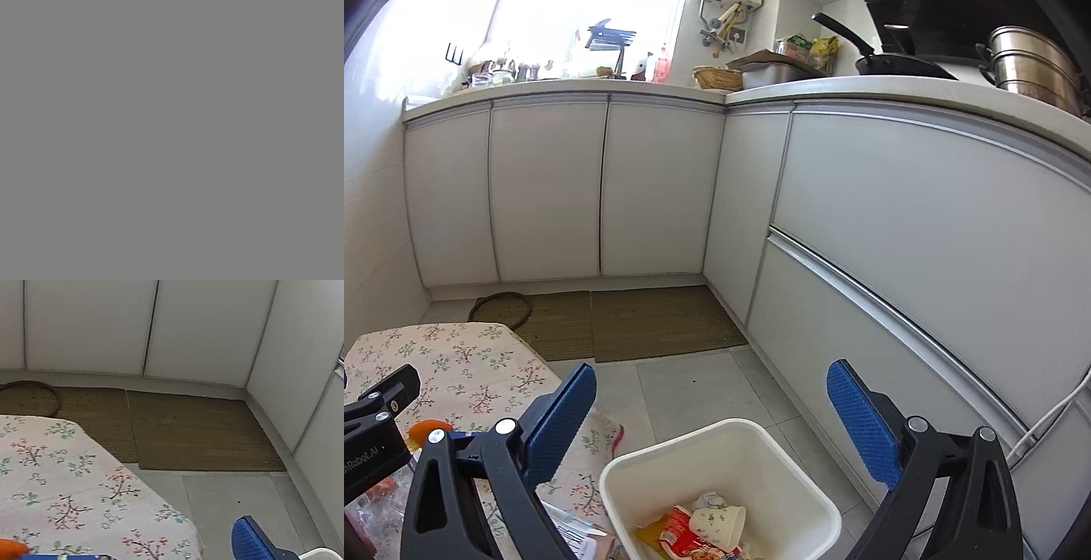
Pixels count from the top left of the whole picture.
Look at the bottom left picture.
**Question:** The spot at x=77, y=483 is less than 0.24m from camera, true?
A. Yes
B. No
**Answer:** B. No

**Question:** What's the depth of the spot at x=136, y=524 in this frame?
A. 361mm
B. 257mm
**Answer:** A. 361mm

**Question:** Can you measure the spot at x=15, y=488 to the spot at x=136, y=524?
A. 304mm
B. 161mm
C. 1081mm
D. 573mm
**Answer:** B. 161mm

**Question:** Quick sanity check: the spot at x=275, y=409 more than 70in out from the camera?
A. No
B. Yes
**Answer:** A. No

